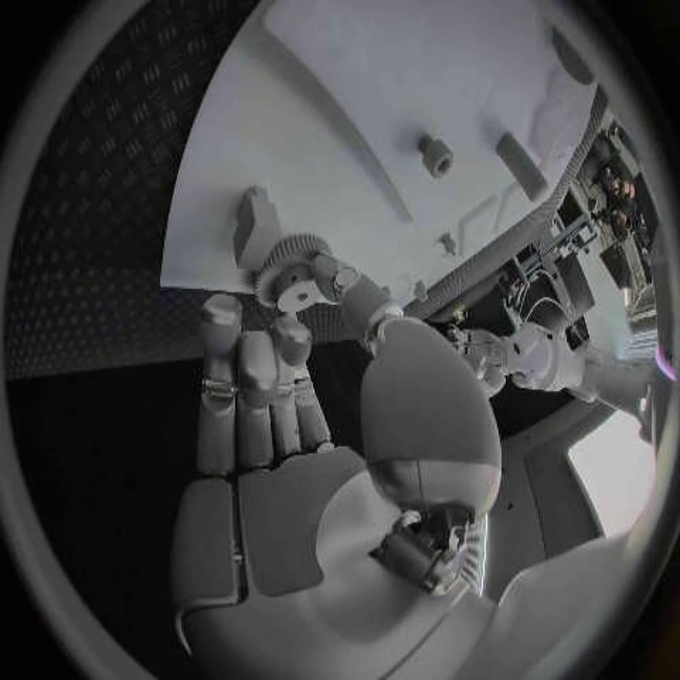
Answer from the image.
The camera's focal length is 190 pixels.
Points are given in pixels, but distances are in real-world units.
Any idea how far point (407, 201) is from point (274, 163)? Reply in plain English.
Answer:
Around 81mm, point to point.
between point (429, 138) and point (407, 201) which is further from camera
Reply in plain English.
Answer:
Point (407, 201) sits farther back.
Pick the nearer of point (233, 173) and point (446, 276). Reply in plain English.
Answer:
Should be point (233, 173).
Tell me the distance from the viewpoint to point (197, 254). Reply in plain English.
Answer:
85mm from the camera.
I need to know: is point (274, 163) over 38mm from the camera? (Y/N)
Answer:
Y
